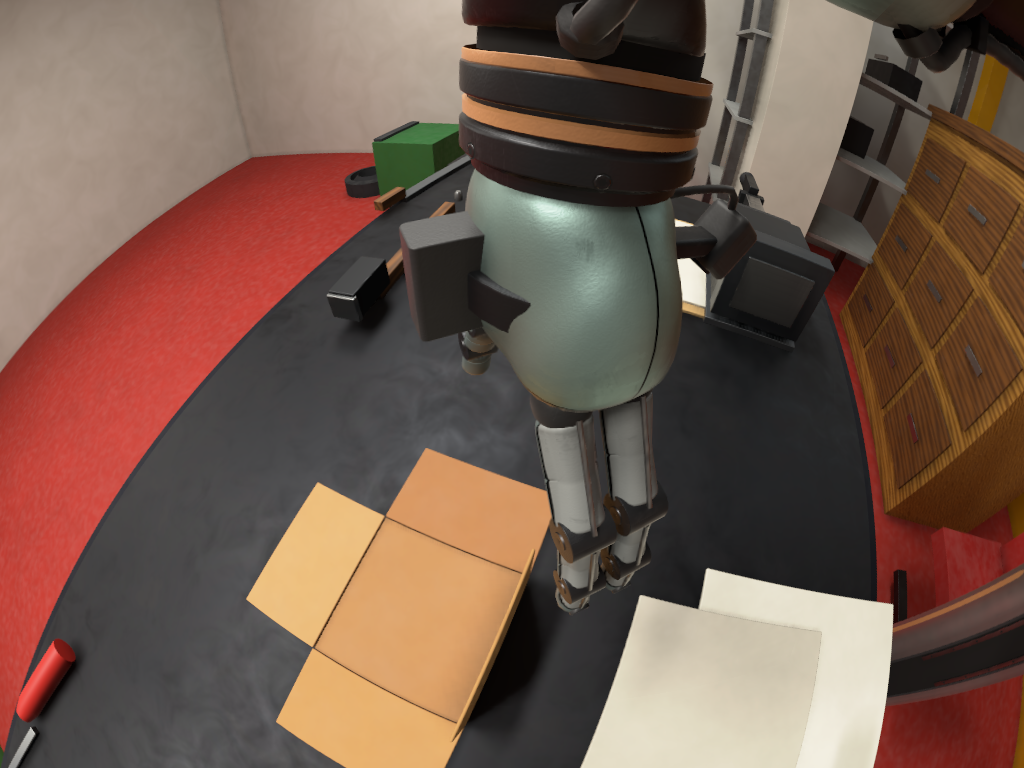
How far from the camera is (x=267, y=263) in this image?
2.31 m

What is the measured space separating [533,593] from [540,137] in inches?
15.92

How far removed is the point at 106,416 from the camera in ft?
4.84

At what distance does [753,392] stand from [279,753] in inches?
30.09

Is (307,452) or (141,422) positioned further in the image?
(141,422)

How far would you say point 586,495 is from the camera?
0.397ft

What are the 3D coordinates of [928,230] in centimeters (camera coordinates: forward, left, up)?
(114.8, -202.9, 74.8)

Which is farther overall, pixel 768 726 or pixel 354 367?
pixel 354 367

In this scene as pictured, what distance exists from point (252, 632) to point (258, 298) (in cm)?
225.2

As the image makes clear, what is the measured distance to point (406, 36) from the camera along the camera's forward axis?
2.61 metres

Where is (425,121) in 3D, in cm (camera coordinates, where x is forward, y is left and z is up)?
(324.8, 81.2, 246.5)

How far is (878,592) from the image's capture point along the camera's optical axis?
1.00m

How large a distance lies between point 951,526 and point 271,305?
3775 mm

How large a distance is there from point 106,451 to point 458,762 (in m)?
2.29

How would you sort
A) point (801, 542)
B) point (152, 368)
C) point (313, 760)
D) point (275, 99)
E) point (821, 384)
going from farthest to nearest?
point (275, 99), point (152, 368), point (821, 384), point (801, 542), point (313, 760)

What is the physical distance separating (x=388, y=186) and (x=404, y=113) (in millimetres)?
1298

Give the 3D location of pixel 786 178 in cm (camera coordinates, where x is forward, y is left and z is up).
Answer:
(148.0, -131.2, 98.2)

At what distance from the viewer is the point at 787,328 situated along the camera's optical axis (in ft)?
1.91

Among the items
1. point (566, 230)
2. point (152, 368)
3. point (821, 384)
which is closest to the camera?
point (566, 230)

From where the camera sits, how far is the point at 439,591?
37.5 centimetres

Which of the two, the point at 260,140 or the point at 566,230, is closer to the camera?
the point at 566,230

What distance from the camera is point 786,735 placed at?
24.2 centimetres

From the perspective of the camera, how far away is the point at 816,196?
1.46 m
